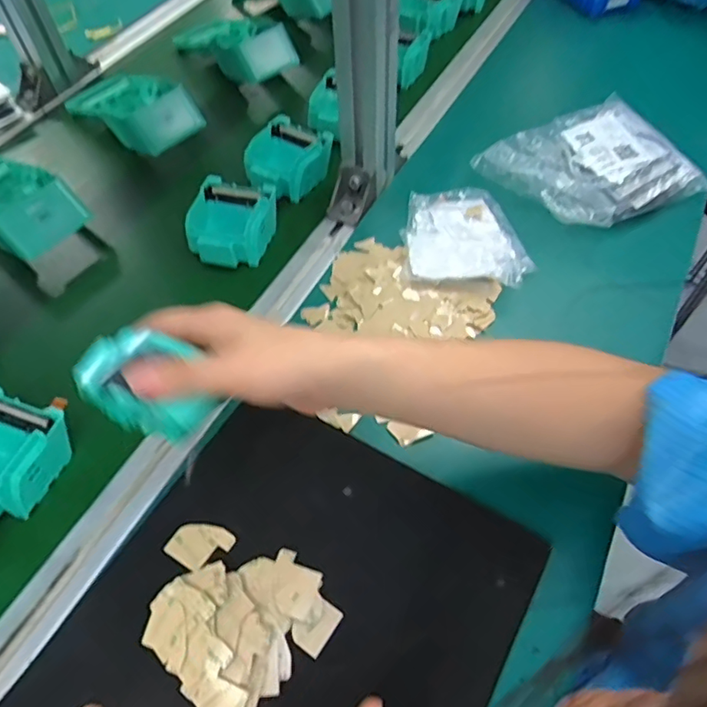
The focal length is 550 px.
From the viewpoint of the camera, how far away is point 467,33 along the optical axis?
2.508 feet

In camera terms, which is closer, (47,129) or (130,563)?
(130,563)

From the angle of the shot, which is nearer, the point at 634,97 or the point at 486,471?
the point at 486,471

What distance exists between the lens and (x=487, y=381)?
12.87 inches

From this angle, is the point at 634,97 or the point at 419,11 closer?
the point at 419,11

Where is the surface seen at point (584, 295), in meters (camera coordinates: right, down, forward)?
(0.219, -0.055, 0.518)

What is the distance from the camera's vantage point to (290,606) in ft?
1.141

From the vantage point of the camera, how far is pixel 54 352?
49.8 centimetres

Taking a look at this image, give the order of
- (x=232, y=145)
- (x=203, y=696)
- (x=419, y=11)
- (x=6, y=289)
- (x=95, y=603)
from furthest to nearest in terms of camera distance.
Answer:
(x=419, y=11) → (x=232, y=145) → (x=6, y=289) → (x=95, y=603) → (x=203, y=696)

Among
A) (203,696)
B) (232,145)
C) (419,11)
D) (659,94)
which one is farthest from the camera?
(659,94)

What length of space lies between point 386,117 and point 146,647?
0.463m

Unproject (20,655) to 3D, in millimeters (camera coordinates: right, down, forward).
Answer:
(-208, 189, 345)

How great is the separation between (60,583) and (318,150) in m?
0.447

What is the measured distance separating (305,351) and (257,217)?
0.879 ft

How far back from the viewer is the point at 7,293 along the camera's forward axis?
518 mm

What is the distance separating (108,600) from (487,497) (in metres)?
0.262

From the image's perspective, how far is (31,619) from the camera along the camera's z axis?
0.359 meters

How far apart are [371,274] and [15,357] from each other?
1.068 ft

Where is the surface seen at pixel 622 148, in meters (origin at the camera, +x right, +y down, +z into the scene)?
(0.269, -0.205, 0.549)

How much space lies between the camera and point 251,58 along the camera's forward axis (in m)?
0.744

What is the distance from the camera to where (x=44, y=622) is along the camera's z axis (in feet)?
1.163

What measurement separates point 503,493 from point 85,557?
0.959 ft

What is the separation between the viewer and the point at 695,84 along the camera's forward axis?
80.9cm
